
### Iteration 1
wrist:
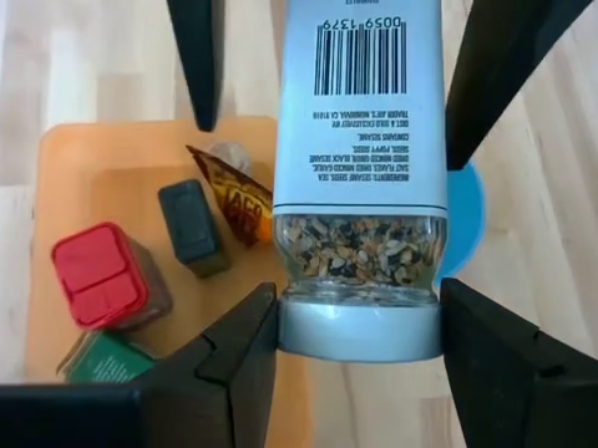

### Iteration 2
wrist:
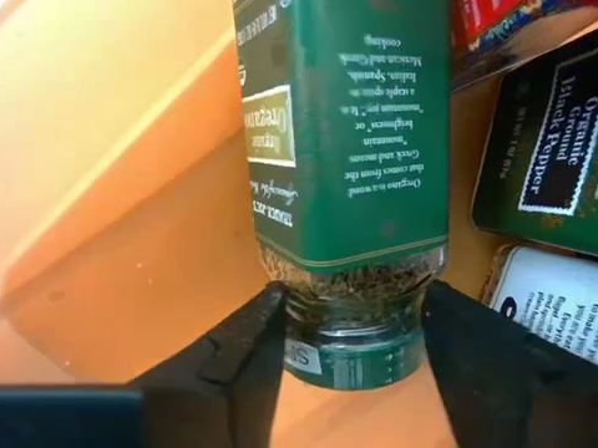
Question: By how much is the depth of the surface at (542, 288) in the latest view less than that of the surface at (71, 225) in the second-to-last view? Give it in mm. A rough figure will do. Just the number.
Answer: 257

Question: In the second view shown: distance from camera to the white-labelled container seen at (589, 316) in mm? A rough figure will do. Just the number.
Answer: 90

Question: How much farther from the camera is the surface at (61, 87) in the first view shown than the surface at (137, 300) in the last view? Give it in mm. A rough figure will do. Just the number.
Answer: 275

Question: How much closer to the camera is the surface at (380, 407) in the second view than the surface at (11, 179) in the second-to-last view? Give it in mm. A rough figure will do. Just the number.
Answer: 236

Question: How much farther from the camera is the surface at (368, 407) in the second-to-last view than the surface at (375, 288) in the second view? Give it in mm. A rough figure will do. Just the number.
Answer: 245

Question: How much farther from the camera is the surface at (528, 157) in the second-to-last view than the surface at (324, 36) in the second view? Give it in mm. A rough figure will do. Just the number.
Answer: 340

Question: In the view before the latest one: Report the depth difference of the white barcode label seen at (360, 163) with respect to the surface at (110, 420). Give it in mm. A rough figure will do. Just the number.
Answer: 60

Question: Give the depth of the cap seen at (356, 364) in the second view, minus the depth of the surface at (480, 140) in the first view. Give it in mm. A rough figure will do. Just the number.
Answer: -26

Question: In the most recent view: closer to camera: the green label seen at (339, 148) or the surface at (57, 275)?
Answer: green label seen at (339, 148)

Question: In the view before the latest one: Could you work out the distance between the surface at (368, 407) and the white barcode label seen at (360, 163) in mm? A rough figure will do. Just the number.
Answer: 295

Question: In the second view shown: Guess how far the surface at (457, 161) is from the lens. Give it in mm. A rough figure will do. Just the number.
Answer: 126

